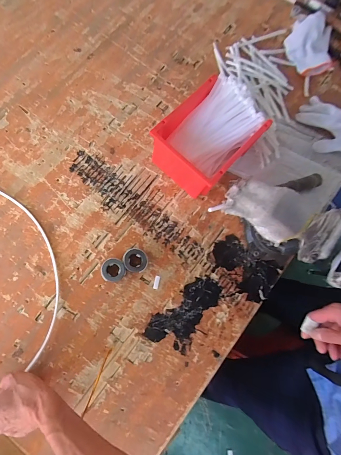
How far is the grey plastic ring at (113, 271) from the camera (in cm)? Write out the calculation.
Edges: (100, 270), (126, 270)
True size ≈ 5.2 cm
Size in the image = 126 - 100 = 26 px
Focal length ≈ 260 px
Distance = focal length · true size / size in the image = 260 · 5.2 / 26 = 52.0 cm
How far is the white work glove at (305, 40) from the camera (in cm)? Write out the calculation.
Edges: (311, 13), (311, 76)
True size ≈ 16.2 cm
Size in the image = 76 - 13 = 63 px
Distance = focal length · true size / size in the image = 260 · 16.2 / 63 = 66.9 cm
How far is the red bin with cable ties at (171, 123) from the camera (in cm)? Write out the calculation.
Edges: (269, 119), (195, 198)
True size ≈ 22.6 cm
Size in the image = √((269 - 195)² + (198 - 119)²) = 108 px
Distance = focal length · true size / size in the image = 260 · 22.6 / 108 = 54.4 cm
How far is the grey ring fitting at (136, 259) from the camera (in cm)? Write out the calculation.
Edges: (122, 260), (148, 260)
True size ≈ 5.2 cm
Size in the image = 148 - 122 = 26 px
Distance = focal length · true size / size in the image = 260 · 5.2 / 26 = 52.0 cm
